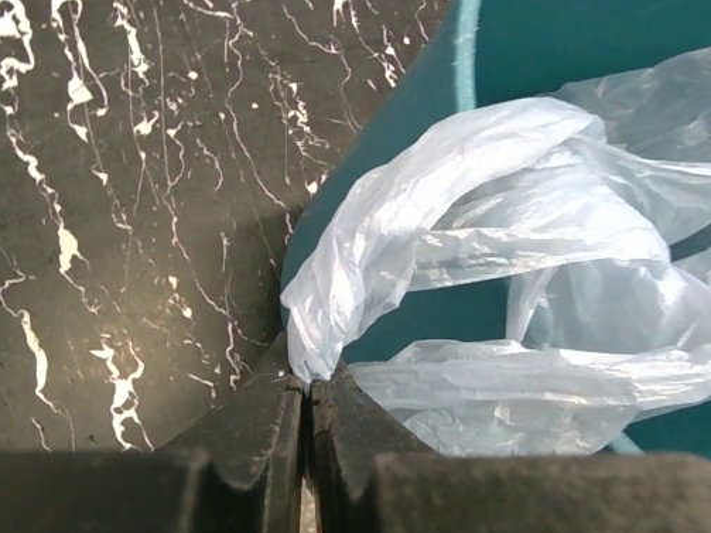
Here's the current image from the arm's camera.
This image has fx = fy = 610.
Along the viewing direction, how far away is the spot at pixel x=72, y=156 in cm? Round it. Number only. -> 39
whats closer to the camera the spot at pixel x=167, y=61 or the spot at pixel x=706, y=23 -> spot at pixel x=706, y=23
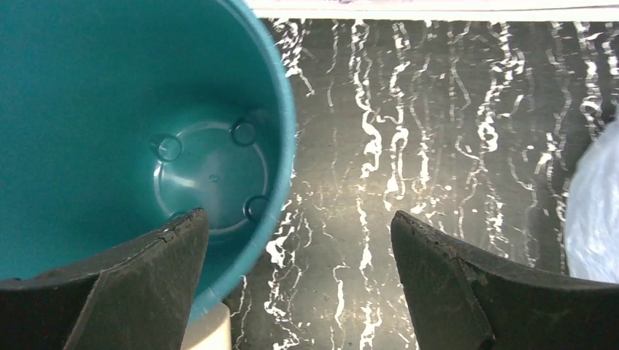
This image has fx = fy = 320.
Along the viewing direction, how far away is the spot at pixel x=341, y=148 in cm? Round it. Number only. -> 46
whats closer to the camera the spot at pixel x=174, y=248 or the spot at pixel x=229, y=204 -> spot at pixel x=174, y=248
